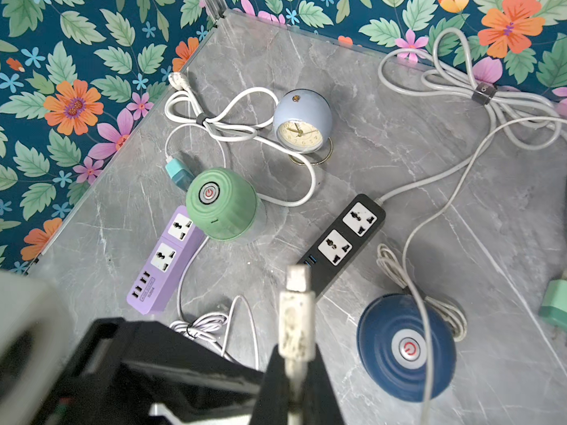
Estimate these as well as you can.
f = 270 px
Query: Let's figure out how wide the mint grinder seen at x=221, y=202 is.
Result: Maybe 8.3 centimeters.
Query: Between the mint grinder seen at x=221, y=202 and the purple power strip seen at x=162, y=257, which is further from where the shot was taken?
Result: It would be the purple power strip.
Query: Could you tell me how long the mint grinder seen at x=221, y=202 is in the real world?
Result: I'd put the mint grinder seen at x=221, y=202 at 11.9 centimeters.
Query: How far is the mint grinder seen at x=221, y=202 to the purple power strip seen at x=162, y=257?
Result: Around 16.5 centimeters, point to point.
